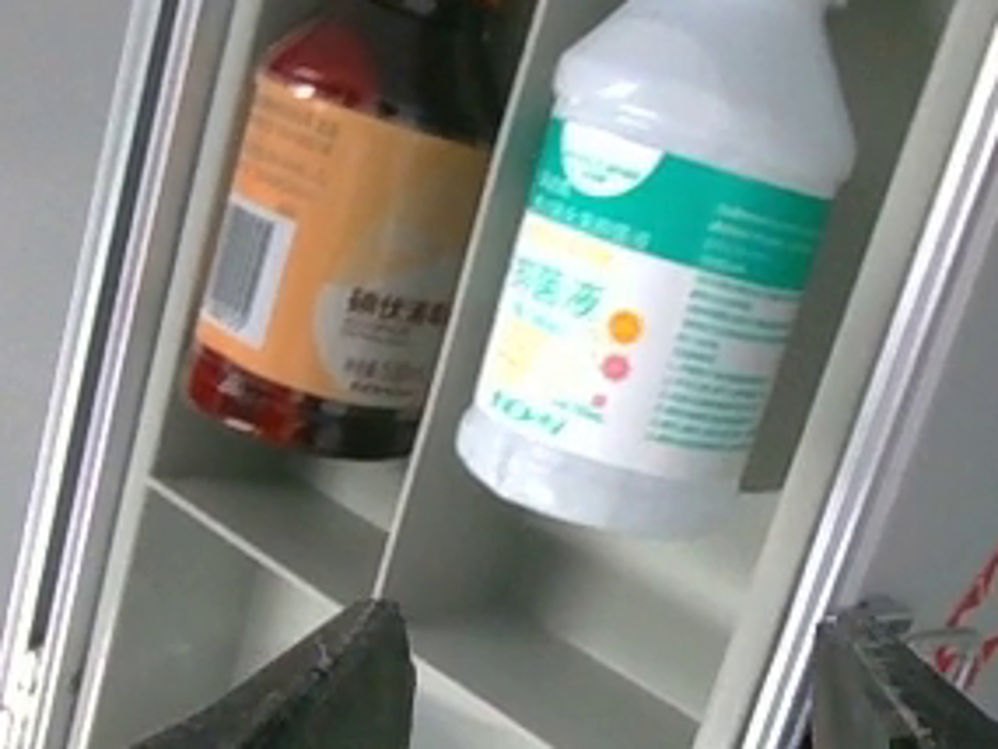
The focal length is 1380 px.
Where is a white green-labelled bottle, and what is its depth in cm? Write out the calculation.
Location: (695, 159)
Edges: (549, 140), (826, 216)
Apparent span = √((826 - 549)² + (216 - 140)²) = 287 px
Real span ≈ 4.1 cm
Distance from the camera = focal length × real span / apparent span = 1380 × 4.1 / 287 = 19.7 cm
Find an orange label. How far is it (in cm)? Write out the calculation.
Location: (344, 229)
Edges: (301, 391), (373, 120)
Apparent span = √((373 - 301)² + (391 - 120)²) = 280 px
Real span ≈ 4.7 cm
Distance from the camera = focal length × real span / apparent span = 1380 × 4.7 / 280 = 23.2 cm
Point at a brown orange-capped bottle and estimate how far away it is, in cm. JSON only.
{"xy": [376, 99], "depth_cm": 22.8}
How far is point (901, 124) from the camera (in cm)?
21.1
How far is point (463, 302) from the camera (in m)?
0.214
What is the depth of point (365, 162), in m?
0.229
